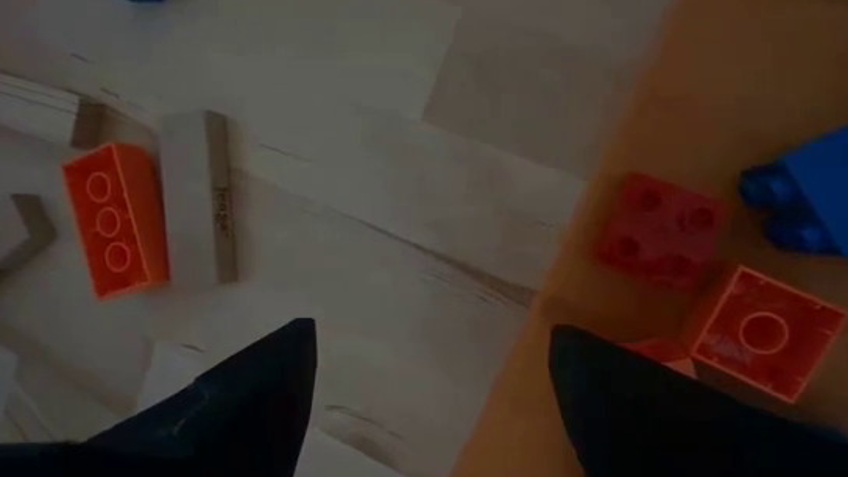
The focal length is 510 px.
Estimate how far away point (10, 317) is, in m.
0.27
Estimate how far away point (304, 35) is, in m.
0.21
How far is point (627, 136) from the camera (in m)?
0.18
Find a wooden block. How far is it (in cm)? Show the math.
Location: (194, 131)
Opposite edges: (191, 113), (205, 285)
Size in the image = √((205 − 191)² + (285 − 113)²) = 173 px
Real size ≈ 7.5 cm
Distance from the camera = focal length × real size ÷ size in the image = 510 × 7.5 ÷ 173 = 22.1 cm
